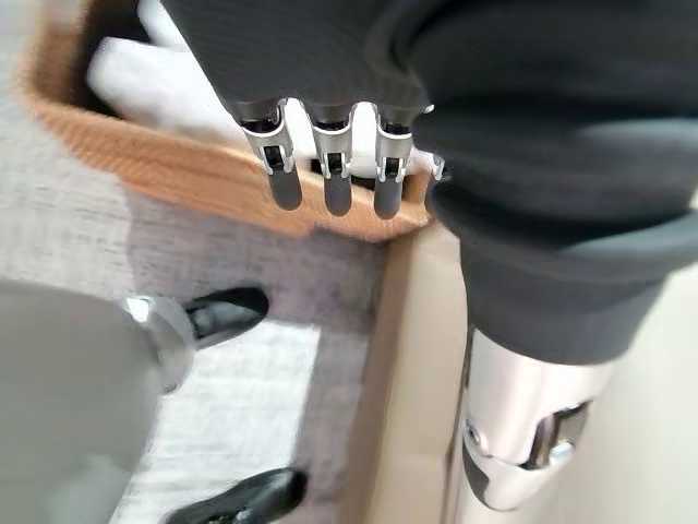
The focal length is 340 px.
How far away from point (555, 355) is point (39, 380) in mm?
197

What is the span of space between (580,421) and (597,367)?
18 millimetres

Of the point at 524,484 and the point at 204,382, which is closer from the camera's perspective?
the point at 524,484

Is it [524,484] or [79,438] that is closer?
[524,484]

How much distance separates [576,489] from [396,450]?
167 mm

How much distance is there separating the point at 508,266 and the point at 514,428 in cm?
4.4

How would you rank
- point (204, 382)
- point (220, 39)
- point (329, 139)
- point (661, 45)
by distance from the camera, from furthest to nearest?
point (204, 382) > point (329, 139) > point (220, 39) > point (661, 45)

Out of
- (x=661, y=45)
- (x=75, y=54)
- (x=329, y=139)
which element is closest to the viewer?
(x=661, y=45)

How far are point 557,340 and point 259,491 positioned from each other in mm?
558

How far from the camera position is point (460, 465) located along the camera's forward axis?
37.8cm

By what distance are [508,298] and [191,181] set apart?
398 millimetres

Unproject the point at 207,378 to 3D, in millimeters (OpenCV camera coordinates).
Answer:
(-223, 142, 517)

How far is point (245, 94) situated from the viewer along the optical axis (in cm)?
8.6

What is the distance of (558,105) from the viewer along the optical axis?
0.163 ft

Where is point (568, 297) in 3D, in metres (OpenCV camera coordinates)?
(0.040, 0.003, 0.066)

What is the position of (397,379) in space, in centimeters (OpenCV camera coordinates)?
(4.6, 11.2, 40.0)

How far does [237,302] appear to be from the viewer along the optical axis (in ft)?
1.66

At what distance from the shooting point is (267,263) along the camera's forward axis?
0.56 metres

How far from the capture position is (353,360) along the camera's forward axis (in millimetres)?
604

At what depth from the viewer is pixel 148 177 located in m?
0.39

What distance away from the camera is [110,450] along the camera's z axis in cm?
17.4

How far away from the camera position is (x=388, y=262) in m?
0.50

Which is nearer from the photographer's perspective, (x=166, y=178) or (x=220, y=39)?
(x=220, y=39)
